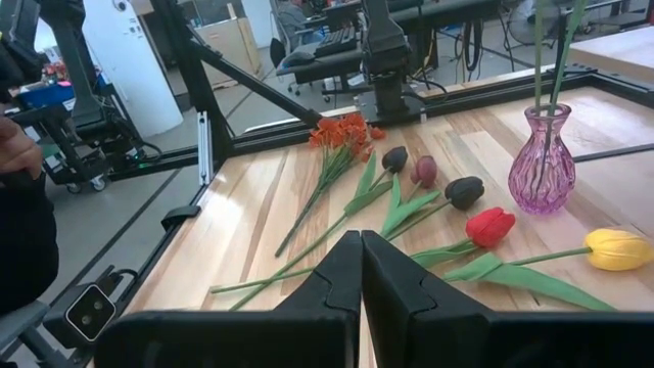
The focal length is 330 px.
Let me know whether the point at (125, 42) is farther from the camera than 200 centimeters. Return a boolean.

True

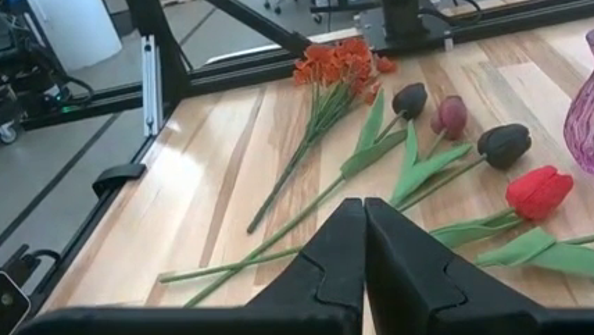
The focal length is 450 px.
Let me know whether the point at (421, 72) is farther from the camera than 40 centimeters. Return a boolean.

True

